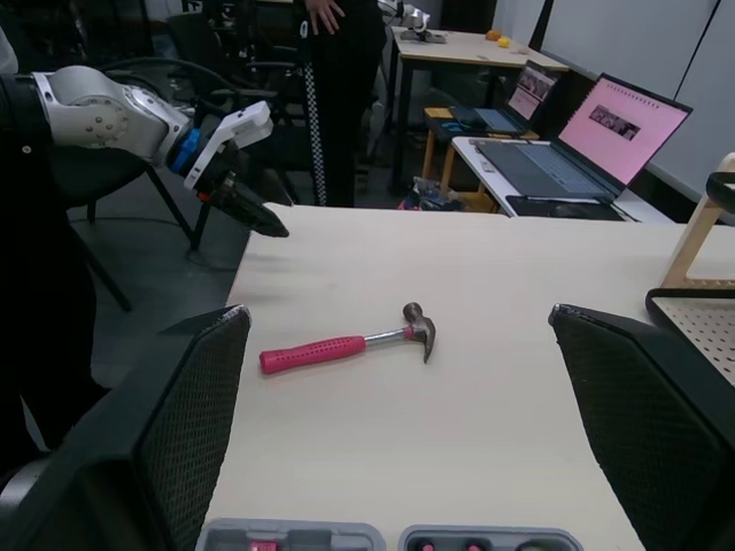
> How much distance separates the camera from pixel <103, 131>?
About 40.8 centimetres.
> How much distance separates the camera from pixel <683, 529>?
About 6.4 centimetres.
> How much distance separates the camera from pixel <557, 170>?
About 118.2 centimetres.
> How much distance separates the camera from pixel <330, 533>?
About 28.4 centimetres.
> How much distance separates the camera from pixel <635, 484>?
About 7.4 centimetres.
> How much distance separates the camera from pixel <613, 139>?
About 112.6 centimetres.
